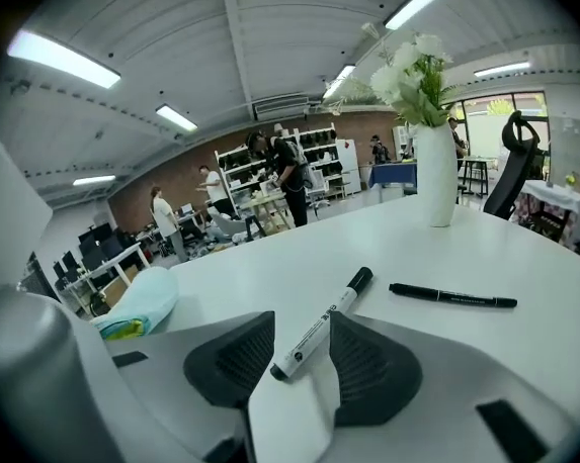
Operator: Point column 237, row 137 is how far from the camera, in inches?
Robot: Roughly 146.7 in.
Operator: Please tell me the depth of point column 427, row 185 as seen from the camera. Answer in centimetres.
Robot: Roughly 20.3 cm.
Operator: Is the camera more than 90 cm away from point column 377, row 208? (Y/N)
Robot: N.
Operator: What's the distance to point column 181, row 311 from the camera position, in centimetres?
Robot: Roughly 20.7 cm.
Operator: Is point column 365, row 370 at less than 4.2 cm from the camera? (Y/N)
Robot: N.
